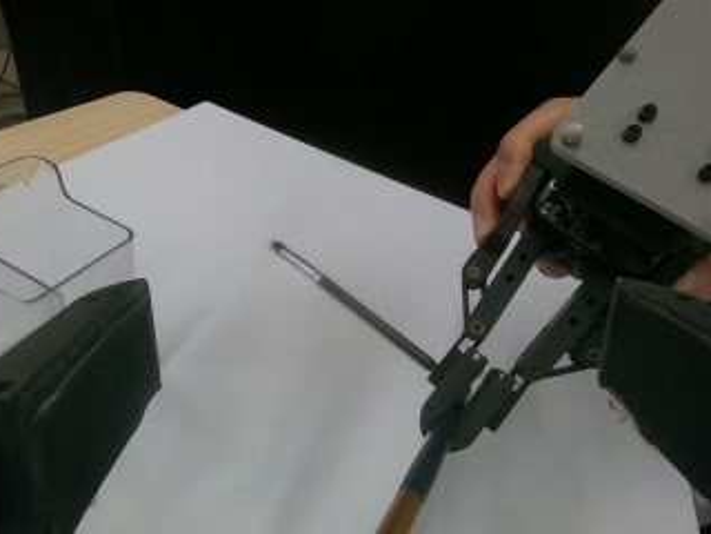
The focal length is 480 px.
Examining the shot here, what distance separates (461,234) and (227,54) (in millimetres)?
999

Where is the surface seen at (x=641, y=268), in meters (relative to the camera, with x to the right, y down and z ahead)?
(0.103, 0.000, 0.178)

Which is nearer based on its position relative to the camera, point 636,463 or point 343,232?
point 636,463

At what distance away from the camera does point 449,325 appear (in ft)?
1.155

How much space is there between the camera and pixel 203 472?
0.225 meters

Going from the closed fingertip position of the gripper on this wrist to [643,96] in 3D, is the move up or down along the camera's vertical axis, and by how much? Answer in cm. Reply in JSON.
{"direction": "up", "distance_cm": 5.4}

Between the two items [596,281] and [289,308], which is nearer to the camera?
[596,281]

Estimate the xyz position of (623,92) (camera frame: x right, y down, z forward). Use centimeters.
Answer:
(7.3, -4.8, 13.5)

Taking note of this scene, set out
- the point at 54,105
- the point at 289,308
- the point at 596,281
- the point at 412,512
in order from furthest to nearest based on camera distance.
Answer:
the point at 54,105 > the point at 289,308 > the point at 596,281 > the point at 412,512

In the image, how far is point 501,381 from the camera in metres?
0.190

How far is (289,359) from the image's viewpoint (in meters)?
0.290

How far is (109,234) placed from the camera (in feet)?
0.706

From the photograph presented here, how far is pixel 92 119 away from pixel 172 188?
172 millimetres

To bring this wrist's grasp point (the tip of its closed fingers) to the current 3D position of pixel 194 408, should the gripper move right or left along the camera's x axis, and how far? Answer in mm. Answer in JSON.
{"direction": "left", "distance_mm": 88}

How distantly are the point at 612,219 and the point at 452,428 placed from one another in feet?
0.315

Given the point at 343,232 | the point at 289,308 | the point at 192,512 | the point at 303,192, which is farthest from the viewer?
the point at 303,192

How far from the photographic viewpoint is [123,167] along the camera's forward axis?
39.5 cm

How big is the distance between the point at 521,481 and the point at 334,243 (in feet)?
0.700

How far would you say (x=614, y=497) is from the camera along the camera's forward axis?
278mm

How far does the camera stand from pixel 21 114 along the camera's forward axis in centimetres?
163.3

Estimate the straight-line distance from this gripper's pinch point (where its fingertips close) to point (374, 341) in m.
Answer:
0.211

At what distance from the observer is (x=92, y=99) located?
1.336m

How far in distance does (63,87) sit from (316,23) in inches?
28.94

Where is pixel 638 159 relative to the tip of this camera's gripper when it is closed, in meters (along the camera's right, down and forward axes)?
(0.072, -0.037, 0.019)

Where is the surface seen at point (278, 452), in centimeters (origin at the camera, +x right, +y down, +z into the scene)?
(-3.9, 9.4, 24.3)

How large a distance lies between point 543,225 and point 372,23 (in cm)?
97.5
